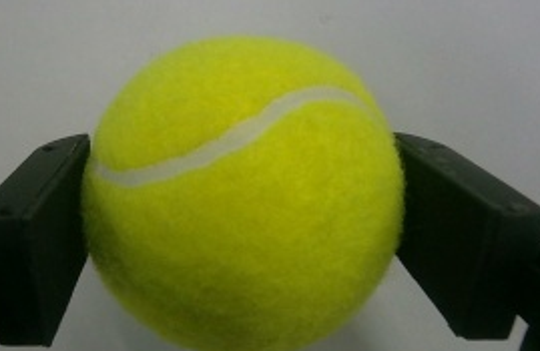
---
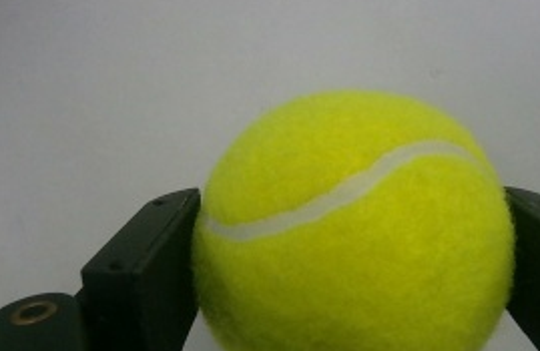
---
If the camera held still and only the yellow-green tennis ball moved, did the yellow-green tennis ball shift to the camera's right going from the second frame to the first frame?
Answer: no
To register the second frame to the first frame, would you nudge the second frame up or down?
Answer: up
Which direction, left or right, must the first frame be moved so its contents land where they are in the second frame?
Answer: right
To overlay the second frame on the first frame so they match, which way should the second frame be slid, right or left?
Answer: left
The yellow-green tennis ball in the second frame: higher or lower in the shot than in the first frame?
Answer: lower
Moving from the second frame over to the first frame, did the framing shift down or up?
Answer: down
